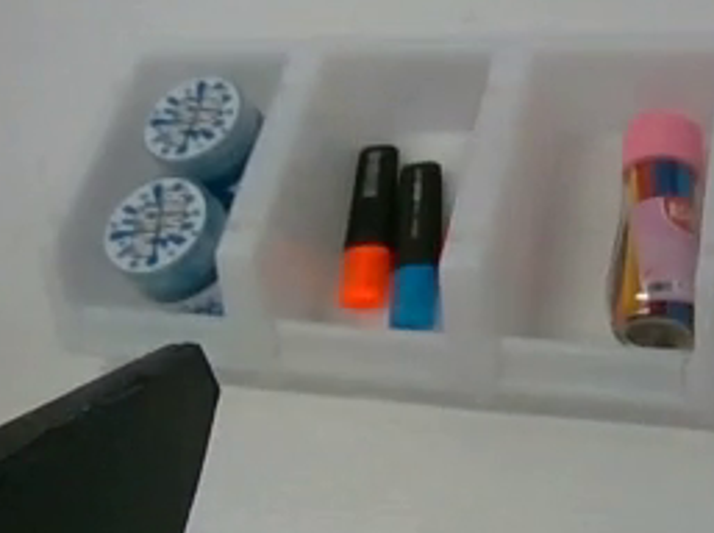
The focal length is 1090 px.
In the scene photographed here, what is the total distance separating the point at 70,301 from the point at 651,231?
31.4cm

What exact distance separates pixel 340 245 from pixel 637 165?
0.185 meters

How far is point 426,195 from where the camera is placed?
0.614 metres

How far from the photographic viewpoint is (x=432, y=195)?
61.4cm

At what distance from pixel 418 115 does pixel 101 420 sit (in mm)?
530

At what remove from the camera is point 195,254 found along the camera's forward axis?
1.919 ft

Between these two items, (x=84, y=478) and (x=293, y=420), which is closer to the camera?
(x=84, y=478)

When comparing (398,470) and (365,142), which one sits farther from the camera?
(365,142)

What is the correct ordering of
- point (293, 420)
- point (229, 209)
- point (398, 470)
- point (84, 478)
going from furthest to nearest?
point (229, 209) > point (293, 420) > point (398, 470) > point (84, 478)

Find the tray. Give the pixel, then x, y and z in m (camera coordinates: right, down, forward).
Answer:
(604, 381), at (0.114, 0.054, 0.496)

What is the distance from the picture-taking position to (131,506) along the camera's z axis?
0.438ft

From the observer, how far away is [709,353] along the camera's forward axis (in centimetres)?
46.9

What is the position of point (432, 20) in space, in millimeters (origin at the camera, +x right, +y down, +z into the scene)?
(49, -158, 700)

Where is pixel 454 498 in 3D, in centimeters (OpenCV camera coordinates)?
(4.8, 11.3, 53.5)

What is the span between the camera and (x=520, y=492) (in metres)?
0.523

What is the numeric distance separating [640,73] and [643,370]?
0.160 m

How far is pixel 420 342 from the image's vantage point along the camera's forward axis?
53.2 cm

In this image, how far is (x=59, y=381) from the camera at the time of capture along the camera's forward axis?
664mm
